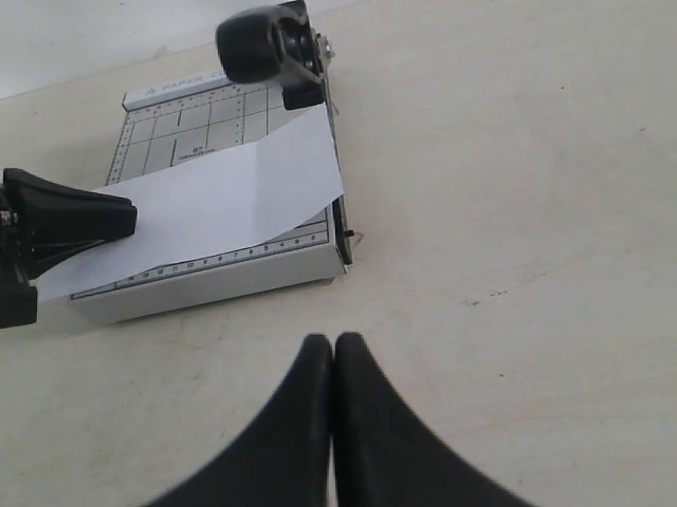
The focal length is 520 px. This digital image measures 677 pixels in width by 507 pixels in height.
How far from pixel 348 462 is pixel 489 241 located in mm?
269

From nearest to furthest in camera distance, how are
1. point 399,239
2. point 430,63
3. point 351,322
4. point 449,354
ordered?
1. point 449,354
2. point 351,322
3. point 399,239
4. point 430,63

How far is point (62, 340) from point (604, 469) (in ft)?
1.103

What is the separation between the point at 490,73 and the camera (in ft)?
1.434

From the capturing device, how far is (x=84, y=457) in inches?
12.03

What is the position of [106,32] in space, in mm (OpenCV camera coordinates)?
(-250, -212, 582)

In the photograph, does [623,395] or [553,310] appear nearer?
[623,395]

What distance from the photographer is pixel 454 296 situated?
312 mm

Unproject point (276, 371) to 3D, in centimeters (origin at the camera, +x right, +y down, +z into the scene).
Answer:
(-3.3, 8.7, 31.0)

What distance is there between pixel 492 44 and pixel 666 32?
0.434ft

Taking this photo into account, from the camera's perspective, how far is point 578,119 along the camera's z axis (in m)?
0.379

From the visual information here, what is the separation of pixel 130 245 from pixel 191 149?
0.312 ft

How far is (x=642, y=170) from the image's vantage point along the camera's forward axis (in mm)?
337

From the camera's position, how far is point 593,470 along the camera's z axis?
23.9 cm

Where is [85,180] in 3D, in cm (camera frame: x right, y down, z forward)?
(-22.7, -4.1, 48.3)

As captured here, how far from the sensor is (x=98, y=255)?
0.354m

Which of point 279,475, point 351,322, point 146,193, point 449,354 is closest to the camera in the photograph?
point 279,475

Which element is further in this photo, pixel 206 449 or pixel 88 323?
pixel 88 323

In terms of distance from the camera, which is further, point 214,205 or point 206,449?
point 214,205

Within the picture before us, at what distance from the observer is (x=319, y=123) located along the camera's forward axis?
0.380m

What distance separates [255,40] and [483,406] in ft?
0.692

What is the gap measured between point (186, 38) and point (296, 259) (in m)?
0.384

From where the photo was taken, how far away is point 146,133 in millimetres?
439
